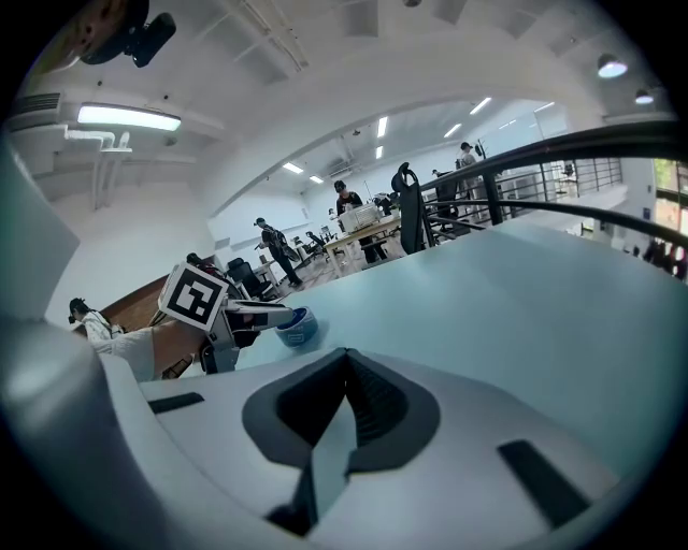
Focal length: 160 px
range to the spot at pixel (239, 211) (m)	3.4
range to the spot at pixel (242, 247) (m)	3.4
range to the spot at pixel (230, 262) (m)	2.8
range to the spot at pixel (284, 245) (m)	3.4
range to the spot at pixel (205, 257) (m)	2.4
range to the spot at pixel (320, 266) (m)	4.4
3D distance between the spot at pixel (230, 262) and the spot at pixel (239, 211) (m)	1.5
